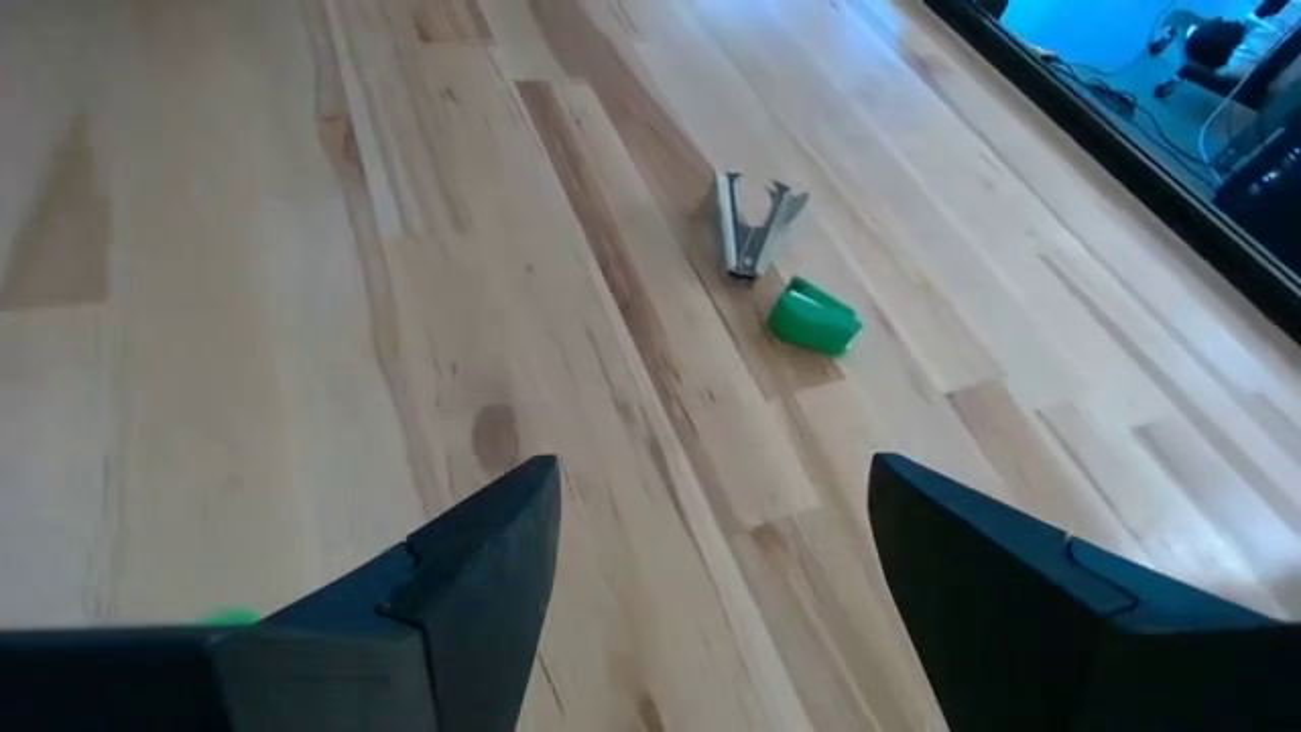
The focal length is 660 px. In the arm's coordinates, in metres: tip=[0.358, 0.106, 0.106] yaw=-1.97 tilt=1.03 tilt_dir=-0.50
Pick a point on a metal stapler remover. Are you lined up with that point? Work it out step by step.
Metal stapler remover: at (745, 230)
Going straight down, the gripper lands at: (632, 662)
Offset right in the picture ≈ 0.045 m
Offset up in the picture ≈ 0.194 m
Picture right, in the arm's axes = (cos(yaw), sin(yaw)) = (cos(-1.97), sin(-1.97)) = (-0.389, -0.921)
Picture up, in the arm's axes = (-sin(yaw), cos(yaw)) = (0.921, -0.389)
Move = offset right × picture right + offset up × picture up = 0.045 × (-0.389, -0.921) + 0.194 × (0.921, -0.389) = (0.161, -0.117) m
New position = tip + move = (0.358, 0.106) + (0.161, -0.117) = (0.519, -0.011) m
Distance to move = √(0.161² + (-0.117)²) = 0.199 m
Lined up (within 0.02 m)? 0.199 ≥ 0.02, so no
